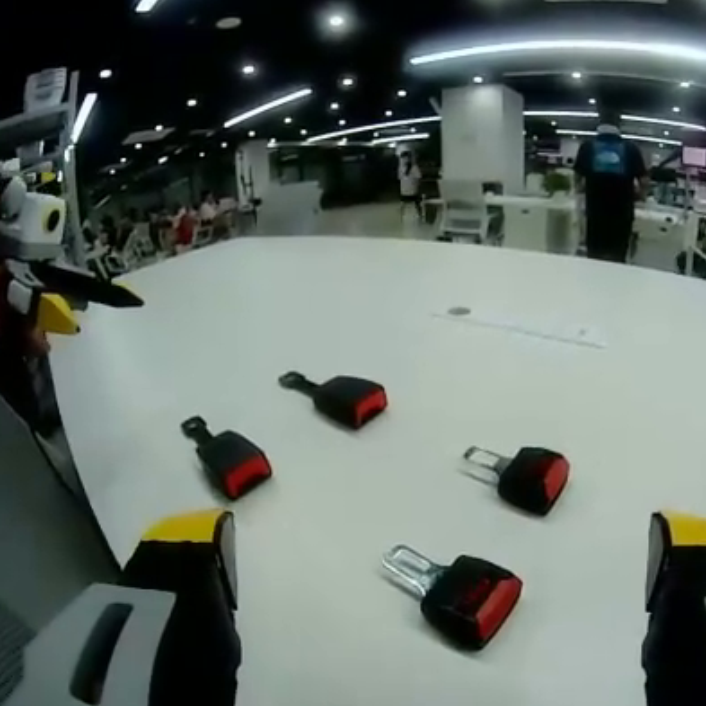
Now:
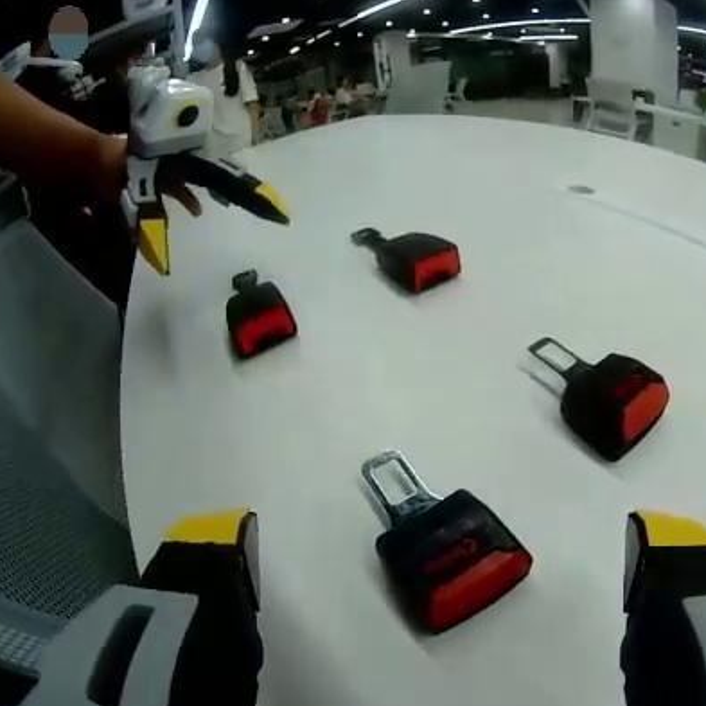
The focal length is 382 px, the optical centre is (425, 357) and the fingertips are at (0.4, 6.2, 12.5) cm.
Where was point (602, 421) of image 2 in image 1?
[530, 491]
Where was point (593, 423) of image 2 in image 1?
[524, 494]
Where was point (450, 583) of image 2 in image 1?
[480, 609]
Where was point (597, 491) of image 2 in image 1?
[540, 537]
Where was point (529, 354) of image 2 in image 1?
[463, 461]
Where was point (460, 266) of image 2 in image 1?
[387, 401]
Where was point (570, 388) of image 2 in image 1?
[501, 477]
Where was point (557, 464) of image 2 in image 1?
[508, 527]
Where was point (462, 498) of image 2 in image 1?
[465, 559]
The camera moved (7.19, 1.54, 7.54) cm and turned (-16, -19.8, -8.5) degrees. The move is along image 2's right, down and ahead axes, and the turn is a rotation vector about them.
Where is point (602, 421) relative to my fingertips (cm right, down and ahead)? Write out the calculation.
Same point in image 1: (530, 491)
Lens distortion: too large to triangulate
Depth ≈ 17.6 cm
Right of the camera ≈ 8.9 cm
Down from the camera ≈ 3.2 cm
From the fingertips = (right, down, depth) − fingertips = (8.9, 3.2, 17.6) − (0.4, 6.2, 12.5) = (8.5, -3.0, 5.1) cm
Between the fingers? no
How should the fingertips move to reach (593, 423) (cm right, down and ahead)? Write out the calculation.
Same point in image 1: (524, 494)
Lens distortion: too large to triangulate
Depth ≈ 18.1 cm
Right of the camera ≈ 8.6 cm
Down from the camera ≈ 3.4 cm
From the fingertips = (right, down, depth) − fingertips = (8.6, 3.4, 18.1) − (0.4, 6.2, 12.5) = (8.2, -2.8, 5.6) cm
Between the fingers? no
